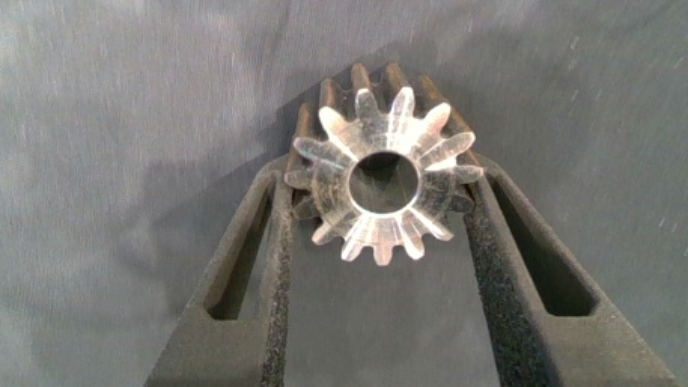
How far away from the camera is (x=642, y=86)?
0.12 m

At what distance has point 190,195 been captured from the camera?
0.431 feet

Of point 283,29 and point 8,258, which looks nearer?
point 283,29

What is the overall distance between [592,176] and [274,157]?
0.09 m

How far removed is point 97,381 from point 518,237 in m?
0.14

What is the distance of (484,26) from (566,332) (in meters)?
0.07

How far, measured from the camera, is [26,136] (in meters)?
0.12

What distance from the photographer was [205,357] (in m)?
0.07

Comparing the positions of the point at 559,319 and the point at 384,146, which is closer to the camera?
the point at 559,319

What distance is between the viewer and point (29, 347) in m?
0.15

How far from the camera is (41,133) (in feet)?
0.40

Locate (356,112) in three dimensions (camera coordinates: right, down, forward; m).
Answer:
(0.002, -0.017, 0.104)

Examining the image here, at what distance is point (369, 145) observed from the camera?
4.08 inches

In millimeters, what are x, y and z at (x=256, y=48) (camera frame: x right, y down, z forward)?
(-21, -34, 115)

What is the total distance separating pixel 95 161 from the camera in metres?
0.13

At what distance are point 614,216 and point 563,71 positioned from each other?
0.05 m

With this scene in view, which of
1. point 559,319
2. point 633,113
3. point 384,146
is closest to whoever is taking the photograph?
point 559,319

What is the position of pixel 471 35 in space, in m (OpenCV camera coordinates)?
(0.030, -0.037, 0.115)

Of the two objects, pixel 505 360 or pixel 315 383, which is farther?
pixel 315 383

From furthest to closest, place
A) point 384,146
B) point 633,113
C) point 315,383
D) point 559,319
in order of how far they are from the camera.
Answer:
point 315,383
point 633,113
point 384,146
point 559,319

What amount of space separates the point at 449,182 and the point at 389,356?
0.255ft

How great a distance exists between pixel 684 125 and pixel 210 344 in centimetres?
12.7

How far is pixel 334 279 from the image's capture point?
14.6cm
